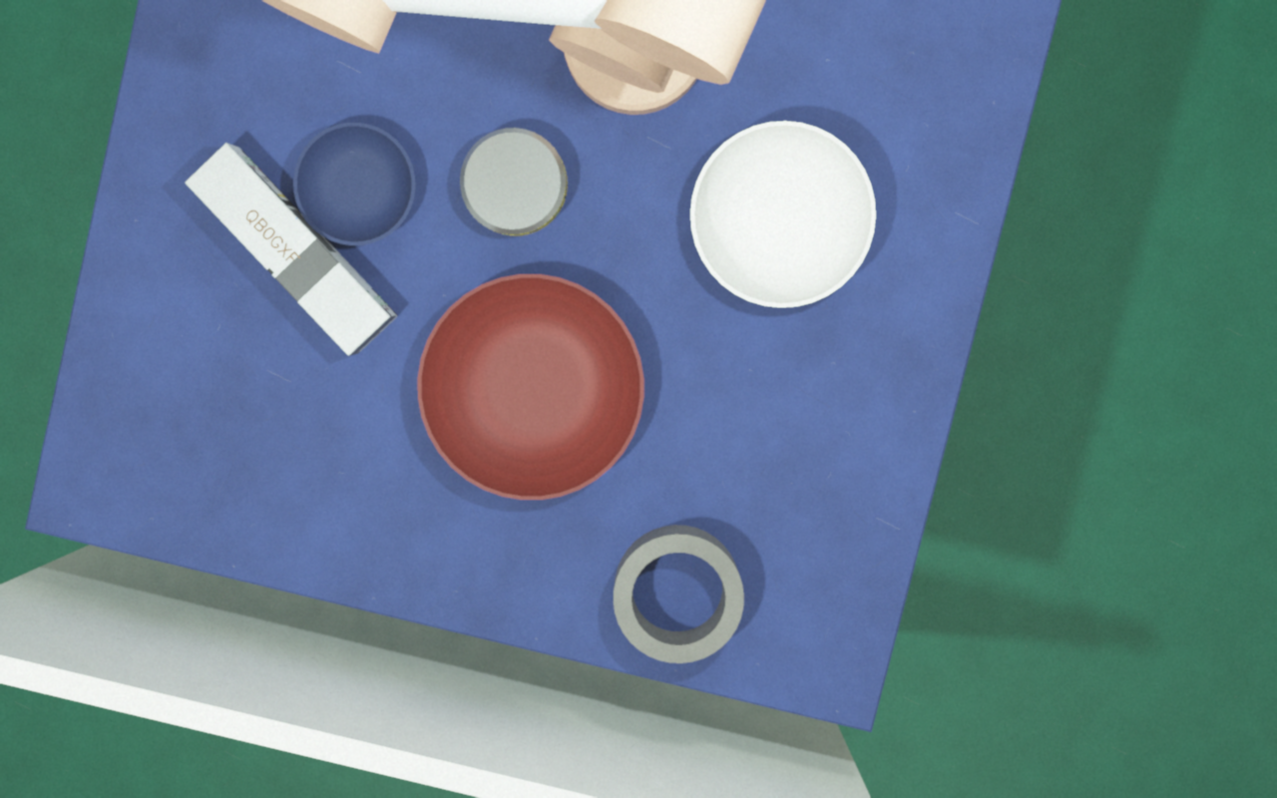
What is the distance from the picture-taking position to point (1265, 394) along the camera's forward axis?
1917 mm

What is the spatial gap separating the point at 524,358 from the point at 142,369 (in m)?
0.32

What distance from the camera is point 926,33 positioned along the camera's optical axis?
1171 mm

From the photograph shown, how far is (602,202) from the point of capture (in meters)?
1.18

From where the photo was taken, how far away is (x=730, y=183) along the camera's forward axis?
1.17 m

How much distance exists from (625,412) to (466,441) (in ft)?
0.44

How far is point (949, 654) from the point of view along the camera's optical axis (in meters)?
1.94

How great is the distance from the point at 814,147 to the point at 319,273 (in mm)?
409

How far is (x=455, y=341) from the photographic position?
1.17m

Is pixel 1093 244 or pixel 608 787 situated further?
pixel 1093 244

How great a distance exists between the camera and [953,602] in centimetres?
193.8

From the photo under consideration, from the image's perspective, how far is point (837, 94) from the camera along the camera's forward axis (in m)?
1.17

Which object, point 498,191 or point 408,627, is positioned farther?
point 408,627

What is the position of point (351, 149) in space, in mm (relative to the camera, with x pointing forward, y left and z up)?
(1173, 235, 204)

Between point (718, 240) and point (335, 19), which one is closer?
point (335, 19)

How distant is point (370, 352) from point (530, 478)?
0.17 meters

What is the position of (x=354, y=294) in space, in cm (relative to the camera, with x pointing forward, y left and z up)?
(114.7, 22.7, 8.3)
